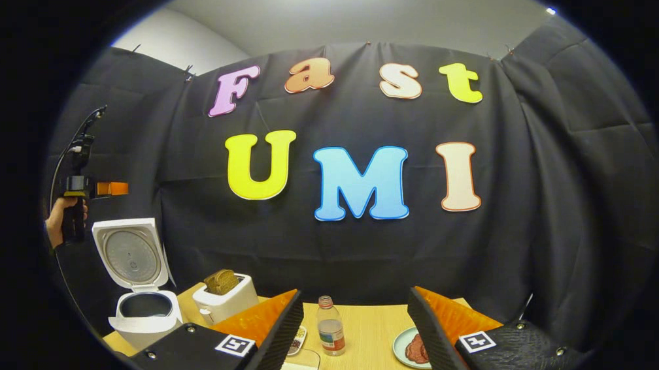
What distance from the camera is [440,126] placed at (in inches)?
28.90

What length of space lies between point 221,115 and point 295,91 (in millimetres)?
371

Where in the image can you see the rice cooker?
(140, 294)

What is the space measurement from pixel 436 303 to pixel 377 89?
90.4cm

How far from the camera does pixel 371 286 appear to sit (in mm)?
698

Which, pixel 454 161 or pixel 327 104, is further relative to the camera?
pixel 327 104

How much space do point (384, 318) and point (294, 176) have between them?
65.3 centimetres

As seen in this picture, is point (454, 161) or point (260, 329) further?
point (454, 161)

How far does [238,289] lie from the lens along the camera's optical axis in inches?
19.98

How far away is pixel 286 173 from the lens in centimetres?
80.2

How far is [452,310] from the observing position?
8.6cm

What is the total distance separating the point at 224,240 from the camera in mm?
815

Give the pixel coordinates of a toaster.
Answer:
[225,296]

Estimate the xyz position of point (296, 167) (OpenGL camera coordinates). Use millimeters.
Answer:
(-127, 77, -803)

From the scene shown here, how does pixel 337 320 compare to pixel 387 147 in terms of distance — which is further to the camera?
pixel 387 147

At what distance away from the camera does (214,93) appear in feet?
2.795

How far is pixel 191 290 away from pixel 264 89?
1.083 m

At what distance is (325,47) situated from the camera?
0.891 meters

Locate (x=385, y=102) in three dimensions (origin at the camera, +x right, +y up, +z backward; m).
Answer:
(0.217, 0.389, -0.788)
